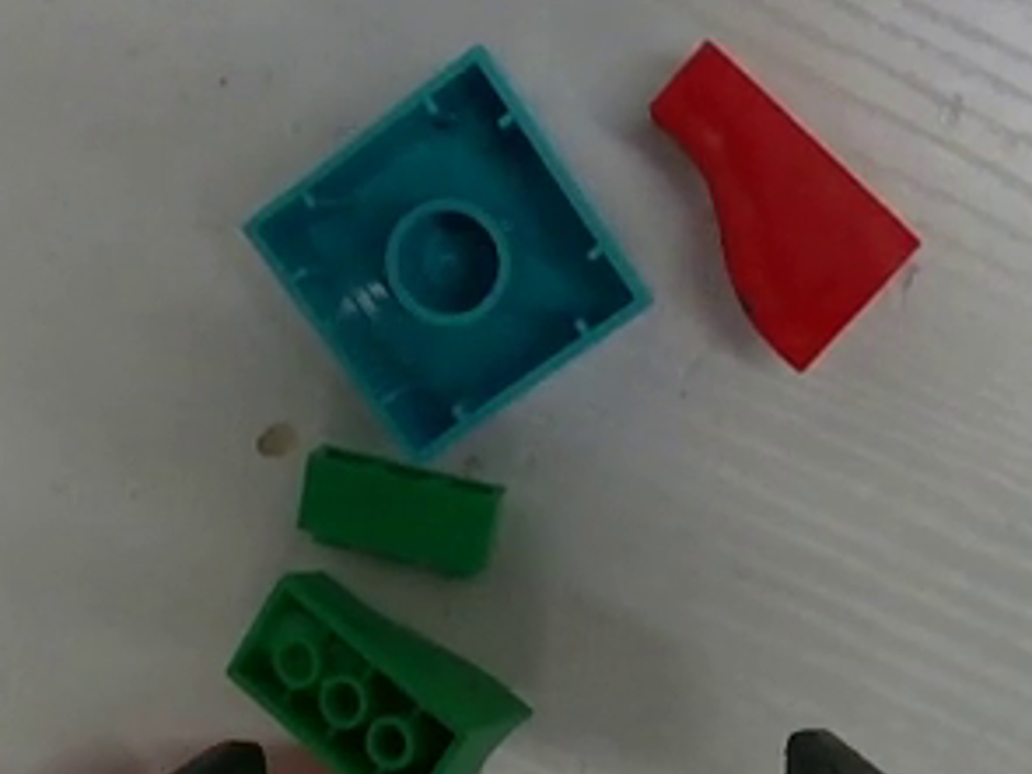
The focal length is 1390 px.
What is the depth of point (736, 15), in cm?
15.7
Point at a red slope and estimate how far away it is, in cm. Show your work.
Position in the image: (778, 204)
Edges: (650, 106), (863, 309)
Size in pixels = √((863 - 650)² + (309 - 106)²) = 294 px
True size ≈ 3.1 cm
Depth = focal length · true size / size in pixels = 1390 · 3.1 / 294 = 14.7 cm
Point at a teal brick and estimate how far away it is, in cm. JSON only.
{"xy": [453, 253], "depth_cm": 14.8}
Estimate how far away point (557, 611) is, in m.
0.178
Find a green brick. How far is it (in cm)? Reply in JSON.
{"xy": [376, 695], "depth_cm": 16.9}
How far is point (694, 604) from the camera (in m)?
0.176
